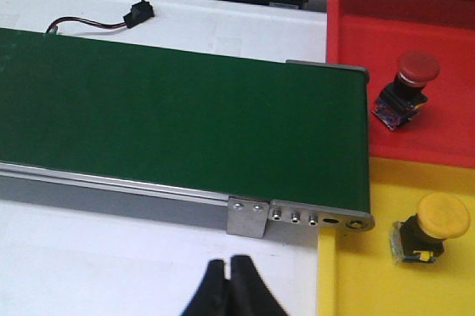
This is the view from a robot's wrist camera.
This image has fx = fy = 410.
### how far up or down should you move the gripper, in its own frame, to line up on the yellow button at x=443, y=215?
down by 65 mm

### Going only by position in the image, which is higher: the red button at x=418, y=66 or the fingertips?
the red button at x=418, y=66

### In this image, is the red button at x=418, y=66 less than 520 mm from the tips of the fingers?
yep

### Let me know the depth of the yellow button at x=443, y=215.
312 mm

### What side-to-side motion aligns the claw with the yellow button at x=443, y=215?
right by 159 mm

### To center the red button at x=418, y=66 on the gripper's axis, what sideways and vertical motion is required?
right by 176 mm and up by 31 mm

